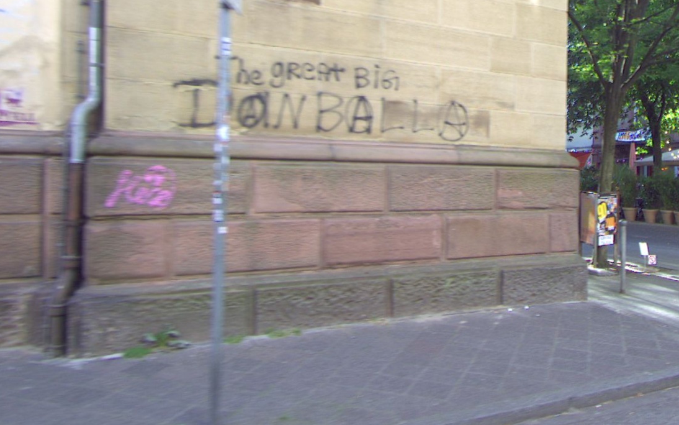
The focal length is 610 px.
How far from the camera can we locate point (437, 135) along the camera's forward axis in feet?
21.2

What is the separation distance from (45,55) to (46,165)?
92 cm

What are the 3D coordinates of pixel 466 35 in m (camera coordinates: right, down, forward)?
(1.40, -1.87, 6.54)

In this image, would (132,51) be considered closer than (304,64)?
Yes

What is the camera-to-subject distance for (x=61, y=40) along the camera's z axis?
5.52 metres

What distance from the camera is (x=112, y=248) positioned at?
530cm

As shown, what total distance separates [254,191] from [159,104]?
41.8 inches

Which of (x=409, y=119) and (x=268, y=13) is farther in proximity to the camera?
(x=409, y=119)

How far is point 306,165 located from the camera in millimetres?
5827

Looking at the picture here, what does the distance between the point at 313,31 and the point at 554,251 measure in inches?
144

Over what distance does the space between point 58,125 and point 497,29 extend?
14.8ft

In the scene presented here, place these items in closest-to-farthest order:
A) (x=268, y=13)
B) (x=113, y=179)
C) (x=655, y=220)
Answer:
(x=113, y=179) < (x=268, y=13) < (x=655, y=220)

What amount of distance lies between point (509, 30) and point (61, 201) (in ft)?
15.8

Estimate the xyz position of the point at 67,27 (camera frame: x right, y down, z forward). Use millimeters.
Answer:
(-2291, -1523, 5543)

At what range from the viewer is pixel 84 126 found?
563cm

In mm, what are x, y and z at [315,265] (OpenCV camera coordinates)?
(-209, 481, 5961)

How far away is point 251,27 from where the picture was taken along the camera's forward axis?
5.69 metres

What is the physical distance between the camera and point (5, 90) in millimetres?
5496

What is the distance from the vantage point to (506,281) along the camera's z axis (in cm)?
668

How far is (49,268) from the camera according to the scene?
5477 mm

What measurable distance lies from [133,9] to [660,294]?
6618 mm

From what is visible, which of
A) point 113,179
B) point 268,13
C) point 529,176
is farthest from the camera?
point 529,176
